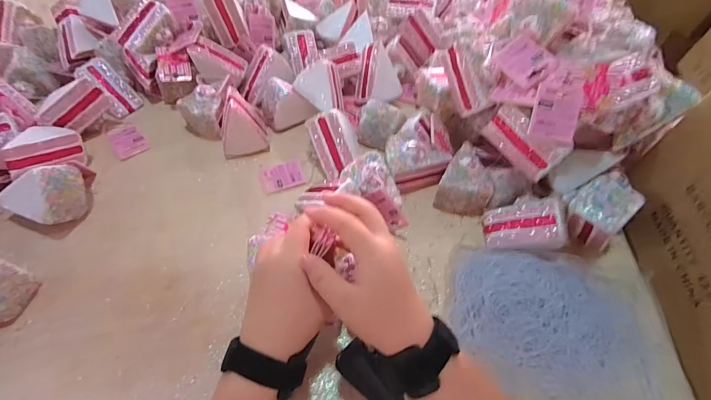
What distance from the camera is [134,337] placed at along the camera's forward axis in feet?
1.24

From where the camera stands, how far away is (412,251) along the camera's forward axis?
44.4 centimetres

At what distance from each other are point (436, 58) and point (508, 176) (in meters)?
0.22

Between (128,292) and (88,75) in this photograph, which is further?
(88,75)

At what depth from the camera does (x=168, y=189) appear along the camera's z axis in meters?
0.48

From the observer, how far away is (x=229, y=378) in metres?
0.27

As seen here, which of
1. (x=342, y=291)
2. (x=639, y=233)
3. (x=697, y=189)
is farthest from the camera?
(x=639, y=233)

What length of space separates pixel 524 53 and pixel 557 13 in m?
0.06

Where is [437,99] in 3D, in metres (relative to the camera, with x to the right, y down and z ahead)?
(0.114, -0.138, 0.482)

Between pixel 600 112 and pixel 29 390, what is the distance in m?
0.66

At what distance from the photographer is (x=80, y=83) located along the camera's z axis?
1.675ft

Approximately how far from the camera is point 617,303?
1.307 feet

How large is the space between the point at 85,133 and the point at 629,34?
76.1cm

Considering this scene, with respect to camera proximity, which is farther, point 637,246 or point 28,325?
point 637,246

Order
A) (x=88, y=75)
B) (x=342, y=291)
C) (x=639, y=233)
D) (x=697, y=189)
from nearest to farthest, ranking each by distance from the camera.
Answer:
(x=342, y=291) < (x=697, y=189) < (x=639, y=233) < (x=88, y=75)

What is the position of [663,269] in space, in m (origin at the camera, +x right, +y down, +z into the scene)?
(0.346, 0.078, 0.392)

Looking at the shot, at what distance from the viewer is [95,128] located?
1.765 ft

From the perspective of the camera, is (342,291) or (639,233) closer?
(342,291)

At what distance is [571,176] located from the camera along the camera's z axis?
453mm

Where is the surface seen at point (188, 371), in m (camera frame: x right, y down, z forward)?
(-0.172, 0.177, 0.360)

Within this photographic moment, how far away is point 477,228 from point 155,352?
1.324ft

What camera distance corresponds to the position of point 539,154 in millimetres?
390

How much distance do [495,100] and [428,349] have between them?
30.1 cm
